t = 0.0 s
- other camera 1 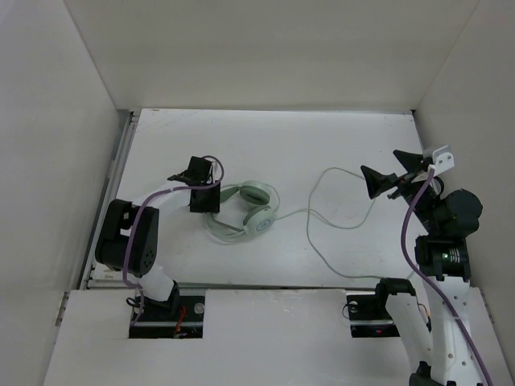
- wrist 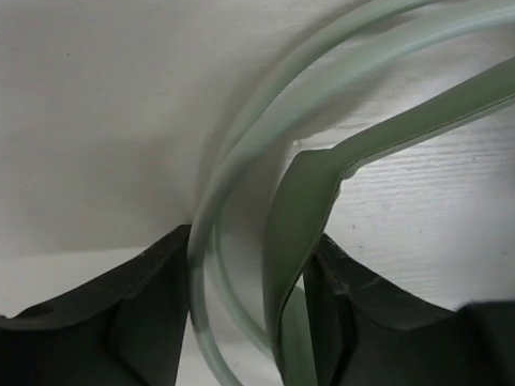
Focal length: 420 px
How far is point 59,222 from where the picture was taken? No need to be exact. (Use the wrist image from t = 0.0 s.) 15 cm
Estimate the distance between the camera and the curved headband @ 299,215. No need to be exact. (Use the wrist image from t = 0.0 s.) 11 cm
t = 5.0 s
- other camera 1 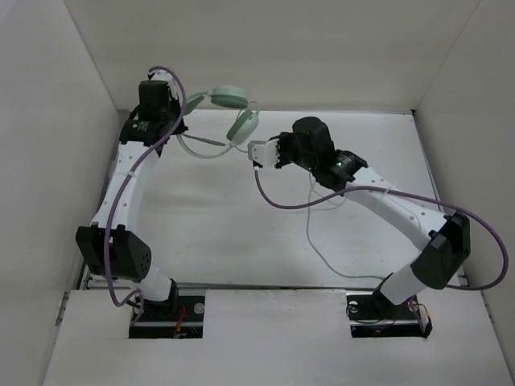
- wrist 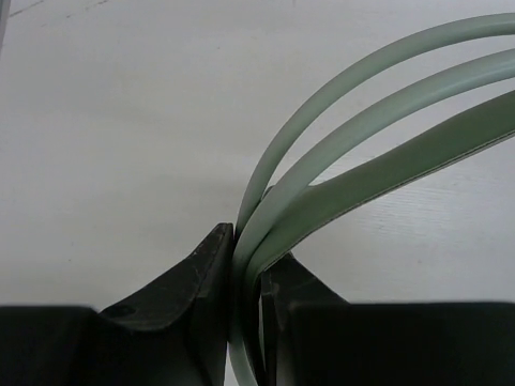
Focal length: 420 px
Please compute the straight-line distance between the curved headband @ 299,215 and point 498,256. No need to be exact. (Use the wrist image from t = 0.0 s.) 11 cm
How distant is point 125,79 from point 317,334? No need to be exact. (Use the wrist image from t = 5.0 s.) 44 cm
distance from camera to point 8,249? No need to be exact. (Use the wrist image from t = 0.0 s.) 15 cm
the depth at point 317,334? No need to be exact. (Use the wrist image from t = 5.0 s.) 4 cm
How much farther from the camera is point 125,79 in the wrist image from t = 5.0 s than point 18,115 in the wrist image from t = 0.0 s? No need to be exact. 30 cm
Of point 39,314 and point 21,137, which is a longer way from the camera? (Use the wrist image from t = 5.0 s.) point 21,137
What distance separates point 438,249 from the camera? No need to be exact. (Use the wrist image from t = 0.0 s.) 17 cm
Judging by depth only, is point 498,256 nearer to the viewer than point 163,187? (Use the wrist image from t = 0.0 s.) no
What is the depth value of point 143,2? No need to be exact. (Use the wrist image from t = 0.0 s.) 12 cm
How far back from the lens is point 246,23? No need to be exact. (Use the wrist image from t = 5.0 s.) 44 cm
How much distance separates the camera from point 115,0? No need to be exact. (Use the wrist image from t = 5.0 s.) 44 cm
